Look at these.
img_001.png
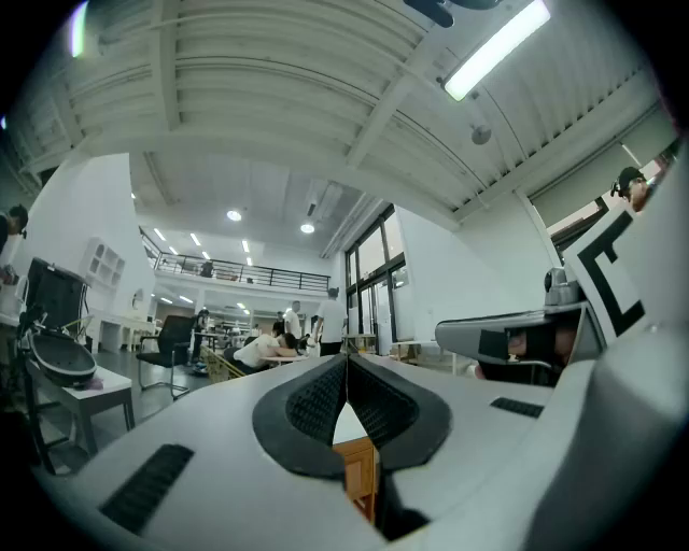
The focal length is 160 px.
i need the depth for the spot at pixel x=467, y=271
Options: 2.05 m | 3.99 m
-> 2.05 m
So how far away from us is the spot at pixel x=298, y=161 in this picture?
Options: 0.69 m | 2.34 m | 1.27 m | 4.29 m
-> 1.27 m
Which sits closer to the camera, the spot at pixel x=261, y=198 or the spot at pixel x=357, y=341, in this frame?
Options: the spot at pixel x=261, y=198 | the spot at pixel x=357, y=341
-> the spot at pixel x=357, y=341
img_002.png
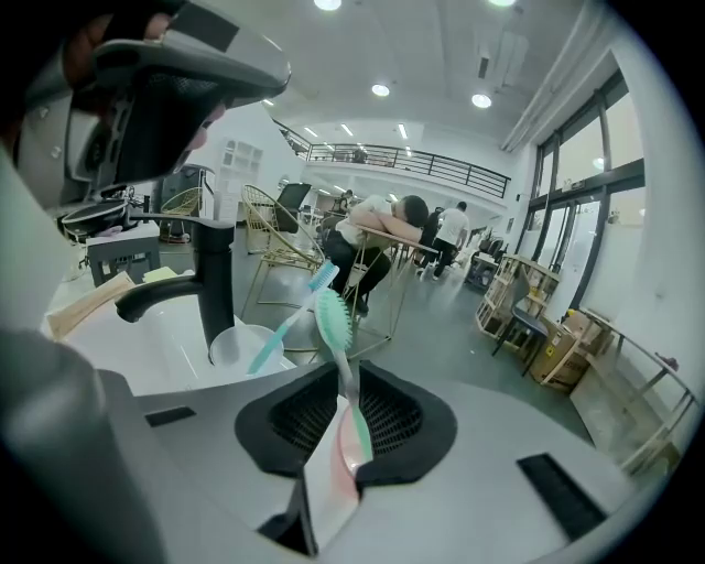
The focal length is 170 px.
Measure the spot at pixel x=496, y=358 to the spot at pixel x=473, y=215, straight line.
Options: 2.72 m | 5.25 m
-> 5.25 m
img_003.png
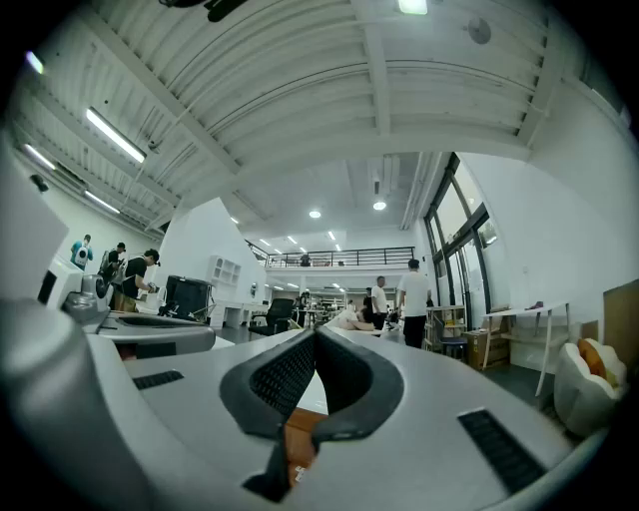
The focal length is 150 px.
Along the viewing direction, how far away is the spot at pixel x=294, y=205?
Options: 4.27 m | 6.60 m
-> 6.60 m
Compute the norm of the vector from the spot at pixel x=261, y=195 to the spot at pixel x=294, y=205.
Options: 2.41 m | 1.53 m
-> 1.53 m
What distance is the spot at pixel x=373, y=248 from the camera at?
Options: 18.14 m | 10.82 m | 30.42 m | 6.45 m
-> 6.45 m
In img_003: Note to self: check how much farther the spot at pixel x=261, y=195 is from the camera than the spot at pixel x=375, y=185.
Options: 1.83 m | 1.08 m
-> 1.83 m
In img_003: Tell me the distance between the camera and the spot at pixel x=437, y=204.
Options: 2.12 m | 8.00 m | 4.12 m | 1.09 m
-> 4.12 m
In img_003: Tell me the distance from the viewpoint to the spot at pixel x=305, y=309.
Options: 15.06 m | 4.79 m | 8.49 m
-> 4.79 m
